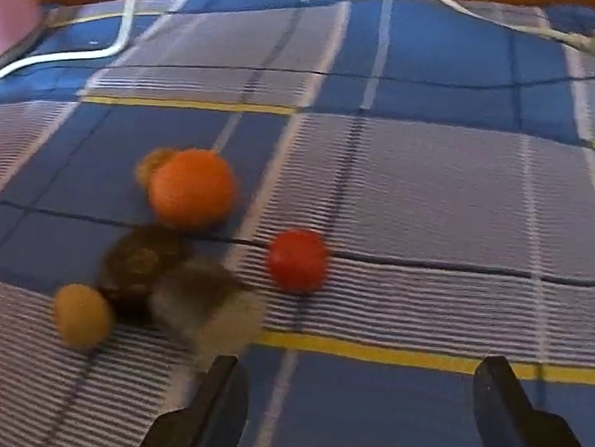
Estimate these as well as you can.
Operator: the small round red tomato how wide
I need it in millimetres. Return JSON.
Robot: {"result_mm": 25}
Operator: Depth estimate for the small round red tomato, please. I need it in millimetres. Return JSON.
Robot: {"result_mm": 195}
